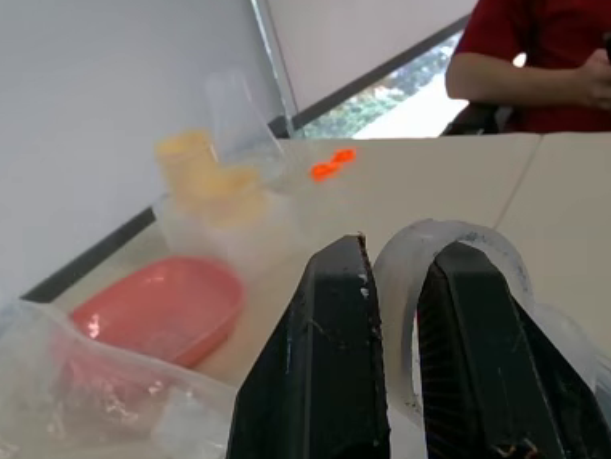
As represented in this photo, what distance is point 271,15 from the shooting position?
1077 mm

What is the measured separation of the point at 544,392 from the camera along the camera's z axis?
65mm

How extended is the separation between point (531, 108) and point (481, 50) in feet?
0.51

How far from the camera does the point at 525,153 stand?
2.130 feet

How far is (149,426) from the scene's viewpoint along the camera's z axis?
40.0cm

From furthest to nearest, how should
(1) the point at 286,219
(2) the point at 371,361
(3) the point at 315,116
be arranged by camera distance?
(3) the point at 315,116 > (1) the point at 286,219 > (2) the point at 371,361

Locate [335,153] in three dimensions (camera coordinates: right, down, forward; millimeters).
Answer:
(37, -92, 757)

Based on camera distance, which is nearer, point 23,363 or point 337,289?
point 337,289

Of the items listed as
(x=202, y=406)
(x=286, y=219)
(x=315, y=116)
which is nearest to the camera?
(x=202, y=406)

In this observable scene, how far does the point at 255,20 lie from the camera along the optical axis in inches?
41.44

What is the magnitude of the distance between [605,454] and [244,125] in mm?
681

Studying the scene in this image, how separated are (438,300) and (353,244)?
16mm

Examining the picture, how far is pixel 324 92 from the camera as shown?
119.9cm

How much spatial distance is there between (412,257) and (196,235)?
0.49 m

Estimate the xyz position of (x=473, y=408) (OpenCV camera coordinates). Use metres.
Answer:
(0.017, 0.018, 0.062)

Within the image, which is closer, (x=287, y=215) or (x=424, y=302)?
(x=424, y=302)

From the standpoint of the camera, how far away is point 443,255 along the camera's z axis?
8.6 centimetres

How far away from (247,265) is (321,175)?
199mm

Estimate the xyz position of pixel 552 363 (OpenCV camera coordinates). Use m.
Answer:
(0.028, 0.015, 0.070)

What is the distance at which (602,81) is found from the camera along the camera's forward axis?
89.3 cm

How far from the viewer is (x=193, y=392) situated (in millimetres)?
391

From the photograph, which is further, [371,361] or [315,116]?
[315,116]

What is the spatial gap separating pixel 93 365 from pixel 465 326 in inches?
15.56
